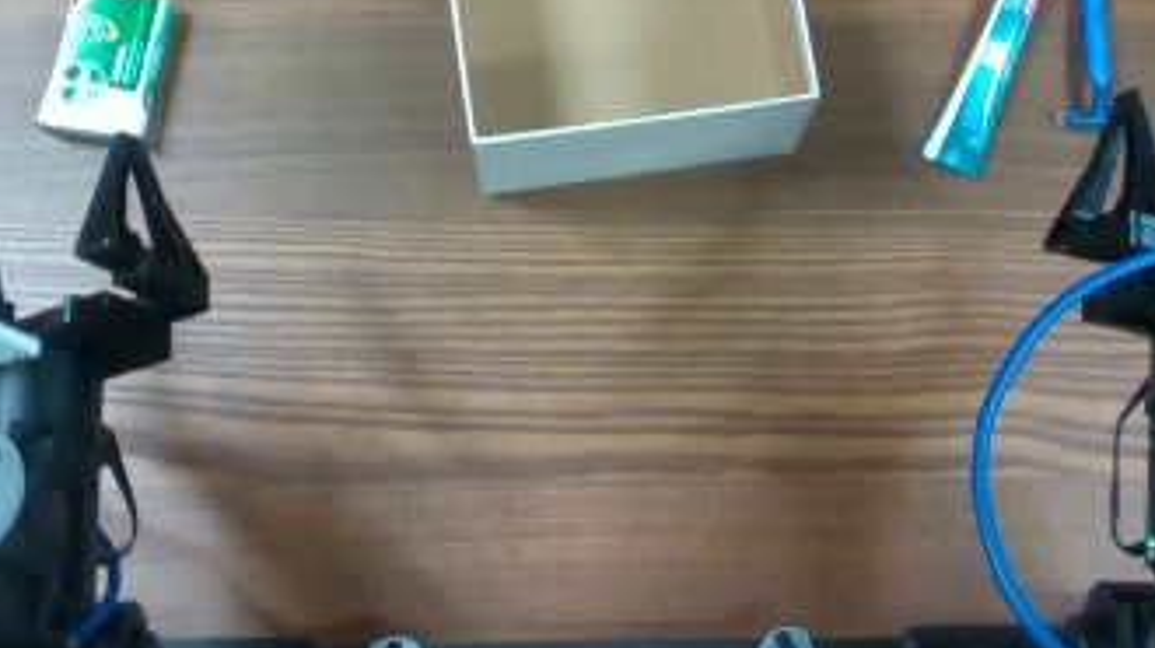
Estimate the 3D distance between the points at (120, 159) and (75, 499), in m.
0.15
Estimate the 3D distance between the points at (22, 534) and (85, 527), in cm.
7.3
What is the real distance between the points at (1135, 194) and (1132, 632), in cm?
18.1
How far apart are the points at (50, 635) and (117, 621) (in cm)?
8.1
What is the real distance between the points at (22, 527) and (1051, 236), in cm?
45.1
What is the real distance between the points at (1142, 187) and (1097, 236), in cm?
2.8
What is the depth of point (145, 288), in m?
0.70
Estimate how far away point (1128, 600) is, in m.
0.67
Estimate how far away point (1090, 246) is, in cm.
69.0
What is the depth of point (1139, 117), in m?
0.71
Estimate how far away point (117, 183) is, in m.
0.71
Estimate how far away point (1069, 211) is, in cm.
72.0
